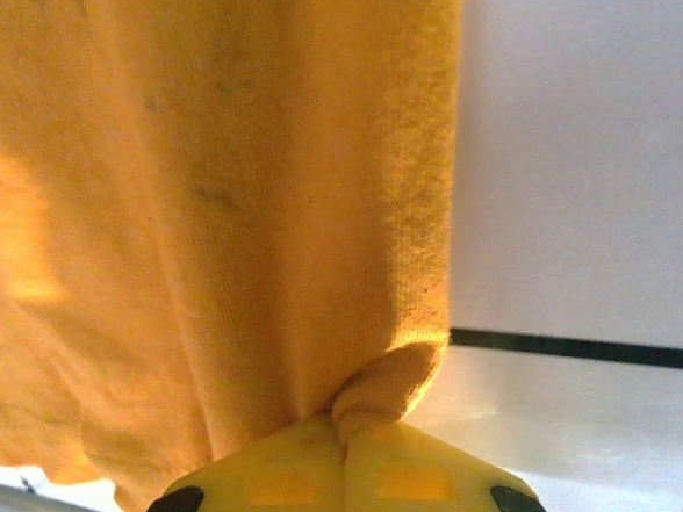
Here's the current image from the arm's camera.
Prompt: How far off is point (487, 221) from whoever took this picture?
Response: 2.6 in

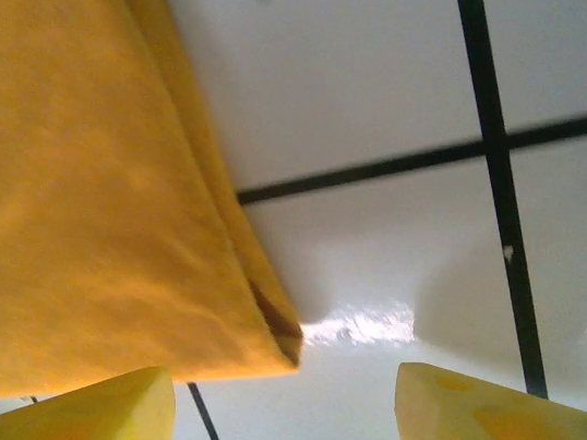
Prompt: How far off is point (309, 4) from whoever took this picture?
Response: 3.4 in

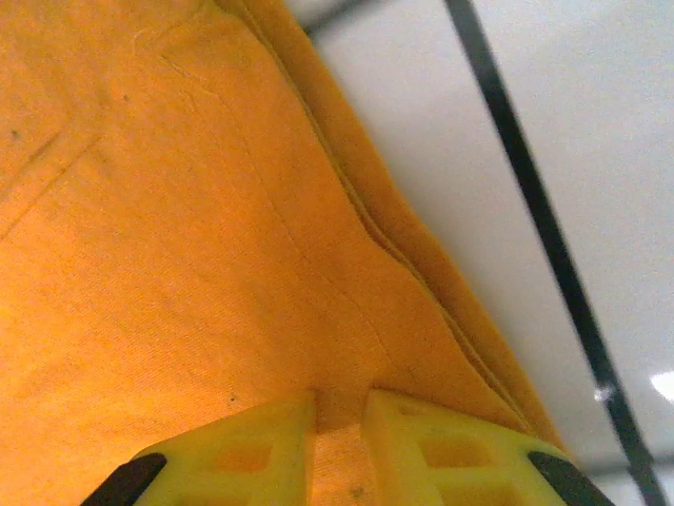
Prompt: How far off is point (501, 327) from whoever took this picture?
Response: 3.1 in

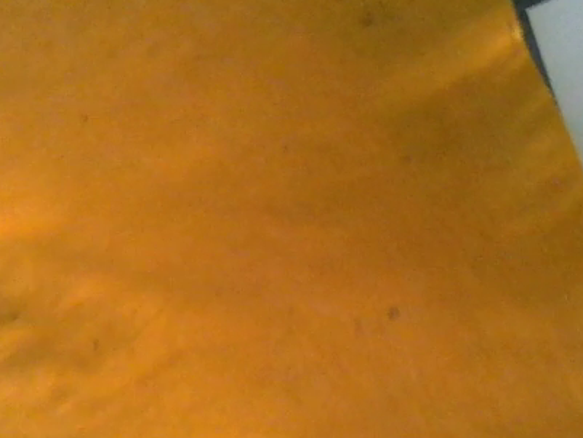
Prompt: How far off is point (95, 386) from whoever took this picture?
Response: 7.1 in

